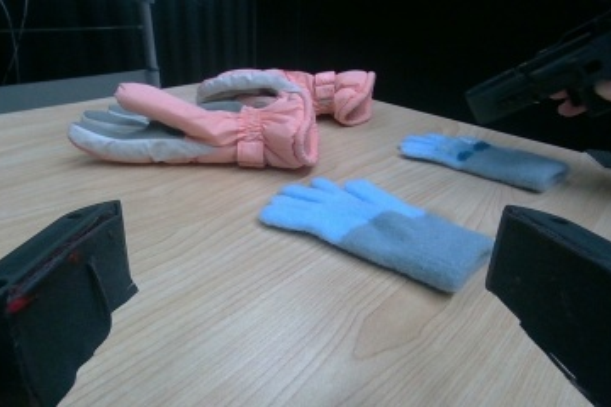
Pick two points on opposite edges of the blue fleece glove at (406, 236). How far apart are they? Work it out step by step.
True size ≈ 13.2 cm
Endpoints: (281, 189), (480, 264)
Apparent size = √((480 − 281)² + (264 − 189)²) = 213 px
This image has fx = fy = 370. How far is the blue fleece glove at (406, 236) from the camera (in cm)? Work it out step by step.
Depth = focal length × true size ÷ apparent size = 370 × 13.2 ÷ 213 = 22.9 cm
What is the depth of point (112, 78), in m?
1.569
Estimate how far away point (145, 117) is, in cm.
32.1
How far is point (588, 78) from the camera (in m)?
0.246
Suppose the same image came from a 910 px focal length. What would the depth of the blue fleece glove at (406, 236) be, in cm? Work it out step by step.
Depth = focal length × true size ÷ apparent size = 910 × 13.2 ÷ 213 = 56.4 cm
